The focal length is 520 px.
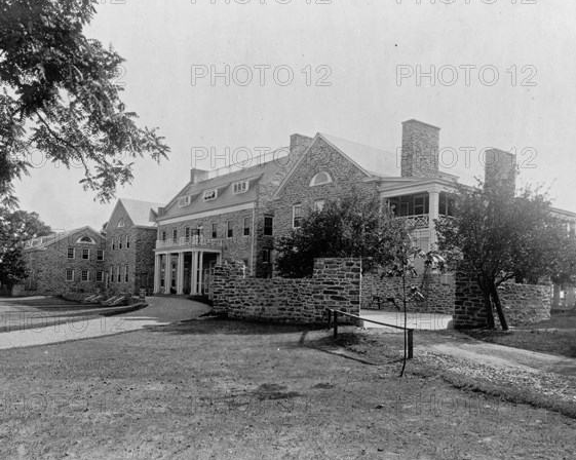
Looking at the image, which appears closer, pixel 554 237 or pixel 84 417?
pixel 84 417

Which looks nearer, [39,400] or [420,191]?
[39,400]

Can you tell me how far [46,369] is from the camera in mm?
9502

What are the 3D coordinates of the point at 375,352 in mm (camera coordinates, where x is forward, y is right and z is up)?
(10740, 1803, -2535)

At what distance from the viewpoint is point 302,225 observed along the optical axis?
66.4 feet

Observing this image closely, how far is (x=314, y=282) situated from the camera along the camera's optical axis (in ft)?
50.6

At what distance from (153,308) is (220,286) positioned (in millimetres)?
5964

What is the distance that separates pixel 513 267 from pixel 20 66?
14330 mm

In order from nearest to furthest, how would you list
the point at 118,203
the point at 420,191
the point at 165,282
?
the point at 420,191, the point at 165,282, the point at 118,203

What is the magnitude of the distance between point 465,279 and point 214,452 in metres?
12.5

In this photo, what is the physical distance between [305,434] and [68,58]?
461 centimetres

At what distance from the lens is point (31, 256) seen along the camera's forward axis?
172 feet

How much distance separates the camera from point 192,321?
17.4 metres

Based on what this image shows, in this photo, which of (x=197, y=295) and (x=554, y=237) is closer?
(x=554, y=237)

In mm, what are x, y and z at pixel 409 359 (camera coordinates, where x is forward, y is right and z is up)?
(9916, 2312, -2478)

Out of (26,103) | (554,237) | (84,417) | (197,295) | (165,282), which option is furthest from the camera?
(165,282)

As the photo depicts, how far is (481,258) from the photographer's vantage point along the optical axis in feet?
50.3

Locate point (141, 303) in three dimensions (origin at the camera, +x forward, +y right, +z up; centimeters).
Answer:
(2721, -766, -383)

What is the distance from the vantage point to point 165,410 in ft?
22.1

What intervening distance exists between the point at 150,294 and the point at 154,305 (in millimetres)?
19706

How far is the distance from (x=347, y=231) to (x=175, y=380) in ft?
36.7

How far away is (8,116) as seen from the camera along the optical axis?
579 cm

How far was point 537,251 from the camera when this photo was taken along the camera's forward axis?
15.3 metres
